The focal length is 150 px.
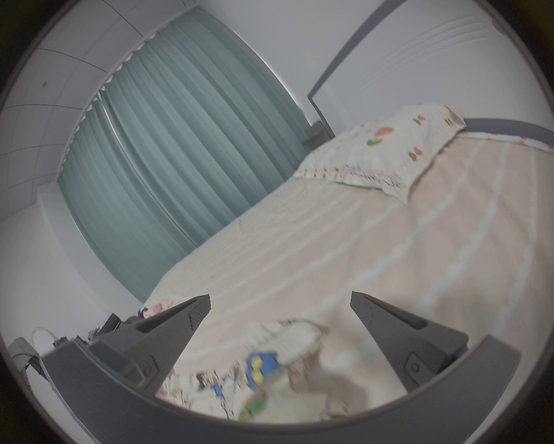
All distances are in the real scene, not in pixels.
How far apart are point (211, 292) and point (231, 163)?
118.6 cm

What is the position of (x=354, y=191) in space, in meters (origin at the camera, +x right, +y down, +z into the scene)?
(0.197, -0.078, 0.350)

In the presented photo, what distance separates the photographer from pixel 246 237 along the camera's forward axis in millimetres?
600

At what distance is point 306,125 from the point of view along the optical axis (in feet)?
4.030

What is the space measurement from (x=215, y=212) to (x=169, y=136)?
34.43 inches

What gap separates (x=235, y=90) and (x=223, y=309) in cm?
161.2

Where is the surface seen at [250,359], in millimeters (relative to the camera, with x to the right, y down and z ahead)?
(-27, 138, 116)

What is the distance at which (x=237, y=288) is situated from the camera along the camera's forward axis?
0.327 meters

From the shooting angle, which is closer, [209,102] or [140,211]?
[209,102]

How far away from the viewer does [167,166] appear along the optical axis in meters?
1.196

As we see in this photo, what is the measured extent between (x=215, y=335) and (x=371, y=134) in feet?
1.904

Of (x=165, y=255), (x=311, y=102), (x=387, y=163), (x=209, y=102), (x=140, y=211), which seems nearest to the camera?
(x=387, y=163)

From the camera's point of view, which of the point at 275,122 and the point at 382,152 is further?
the point at 275,122

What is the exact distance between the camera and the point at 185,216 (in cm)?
138.1

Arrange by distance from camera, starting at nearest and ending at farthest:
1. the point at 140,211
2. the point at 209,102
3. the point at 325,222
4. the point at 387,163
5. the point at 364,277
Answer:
the point at 364,277 → the point at 387,163 → the point at 325,222 → the point at 209,102 → the point at 140,211

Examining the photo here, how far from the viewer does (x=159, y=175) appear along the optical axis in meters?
1.210

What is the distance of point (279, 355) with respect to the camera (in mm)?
104

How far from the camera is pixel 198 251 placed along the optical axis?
105.2 centimetres

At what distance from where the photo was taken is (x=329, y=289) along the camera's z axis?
188mm

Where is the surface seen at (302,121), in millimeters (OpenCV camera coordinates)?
(244, -938, 1220)

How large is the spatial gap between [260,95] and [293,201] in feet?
4.012

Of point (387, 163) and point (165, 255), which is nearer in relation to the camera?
point (387, 163)

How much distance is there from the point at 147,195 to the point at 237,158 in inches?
41.36
